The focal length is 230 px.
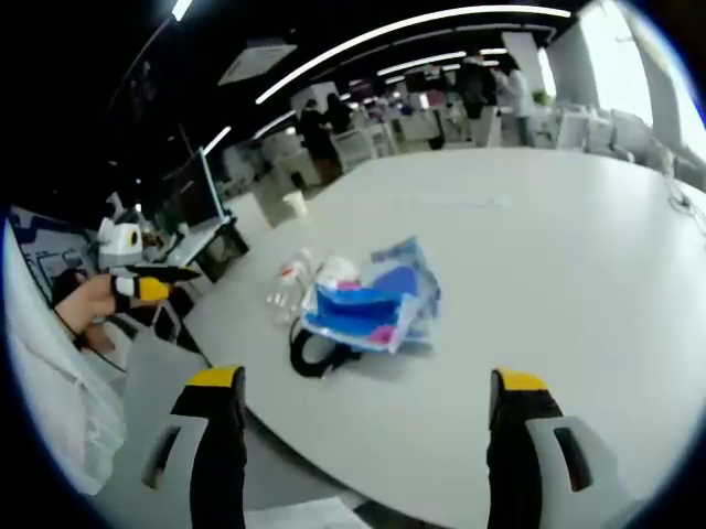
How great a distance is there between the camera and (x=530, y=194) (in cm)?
46.4

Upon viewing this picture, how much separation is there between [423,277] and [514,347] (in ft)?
0.593

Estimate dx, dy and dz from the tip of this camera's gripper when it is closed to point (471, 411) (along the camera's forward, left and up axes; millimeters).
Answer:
(64, -100, -94)

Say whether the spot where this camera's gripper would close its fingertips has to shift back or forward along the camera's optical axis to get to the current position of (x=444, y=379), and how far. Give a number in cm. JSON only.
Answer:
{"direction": "forward", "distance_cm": 10.6}

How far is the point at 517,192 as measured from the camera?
490 mm

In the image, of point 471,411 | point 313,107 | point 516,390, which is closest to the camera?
point 516,390

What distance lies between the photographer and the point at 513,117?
6.722 feet

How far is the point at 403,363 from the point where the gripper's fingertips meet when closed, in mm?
158

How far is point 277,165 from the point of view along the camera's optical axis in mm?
4457

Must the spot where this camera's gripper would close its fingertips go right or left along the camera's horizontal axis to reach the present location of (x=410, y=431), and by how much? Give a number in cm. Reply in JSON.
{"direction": "right", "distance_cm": 3.7}

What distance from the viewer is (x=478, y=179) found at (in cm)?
61.6

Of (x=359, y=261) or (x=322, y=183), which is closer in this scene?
(x=359, y=261)

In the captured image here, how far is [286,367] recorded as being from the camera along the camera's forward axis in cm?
31.7

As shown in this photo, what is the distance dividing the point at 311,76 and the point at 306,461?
5448mm

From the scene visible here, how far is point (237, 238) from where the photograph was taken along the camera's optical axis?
0.803 meters

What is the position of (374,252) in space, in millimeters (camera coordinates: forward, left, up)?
(447, -19, 31)

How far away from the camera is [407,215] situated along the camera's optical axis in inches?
22.07

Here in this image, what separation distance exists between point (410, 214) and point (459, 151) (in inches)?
24.60

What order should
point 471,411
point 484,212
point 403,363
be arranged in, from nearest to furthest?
point 471,411 < point 403,363 < point 484,212

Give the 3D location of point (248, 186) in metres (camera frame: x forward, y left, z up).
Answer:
(4.331, 2.475, 1.763)

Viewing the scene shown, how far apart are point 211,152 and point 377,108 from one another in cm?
344.6

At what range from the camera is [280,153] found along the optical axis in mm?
4368

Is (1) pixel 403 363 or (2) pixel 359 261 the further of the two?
(2) pixel 359 261

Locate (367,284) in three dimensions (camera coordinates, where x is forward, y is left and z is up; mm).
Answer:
(394, -6, -27)

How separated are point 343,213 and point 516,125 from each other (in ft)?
9.698

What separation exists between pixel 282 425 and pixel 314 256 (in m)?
0.390
